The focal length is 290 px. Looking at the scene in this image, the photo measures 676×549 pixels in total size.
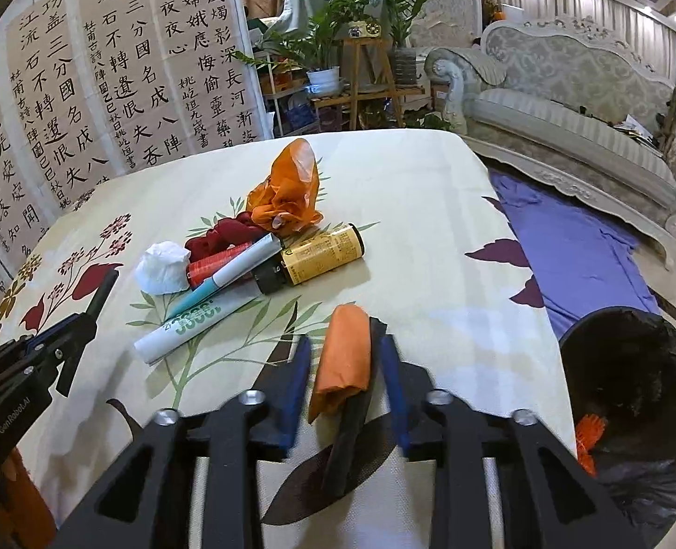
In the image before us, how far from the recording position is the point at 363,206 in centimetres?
23.7

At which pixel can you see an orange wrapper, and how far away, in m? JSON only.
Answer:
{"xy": [344, 367], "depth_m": 0.108}

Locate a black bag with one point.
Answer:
[635,392]

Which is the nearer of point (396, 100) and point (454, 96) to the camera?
point (396, 100)

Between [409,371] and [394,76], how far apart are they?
145.3 centimetres

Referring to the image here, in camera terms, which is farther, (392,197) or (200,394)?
(392,197)

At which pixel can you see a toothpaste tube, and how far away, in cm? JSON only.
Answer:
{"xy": [197, 326], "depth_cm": 16.1}

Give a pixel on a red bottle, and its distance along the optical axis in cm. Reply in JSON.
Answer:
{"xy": [215, 265], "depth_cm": 17.8}

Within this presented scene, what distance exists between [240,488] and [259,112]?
1288 millimetres

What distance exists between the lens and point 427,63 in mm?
1299

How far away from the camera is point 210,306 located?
0.17 m

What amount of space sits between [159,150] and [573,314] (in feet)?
5.30

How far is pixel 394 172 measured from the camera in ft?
0.90

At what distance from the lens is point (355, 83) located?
1107 mm

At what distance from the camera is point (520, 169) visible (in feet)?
4.18

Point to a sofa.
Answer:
(574, 112)

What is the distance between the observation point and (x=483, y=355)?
132mm

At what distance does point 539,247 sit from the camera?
3.237 feet

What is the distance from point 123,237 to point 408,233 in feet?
1.05

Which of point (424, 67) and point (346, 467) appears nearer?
point (346, 467)

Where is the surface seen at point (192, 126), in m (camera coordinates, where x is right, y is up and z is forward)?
(-0.561, 0.564, 0.898)

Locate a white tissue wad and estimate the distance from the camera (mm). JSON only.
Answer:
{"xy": [165, 267], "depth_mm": 177}

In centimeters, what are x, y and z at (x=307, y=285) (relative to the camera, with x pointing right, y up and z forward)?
(-2.0, -0.7, 18.5)
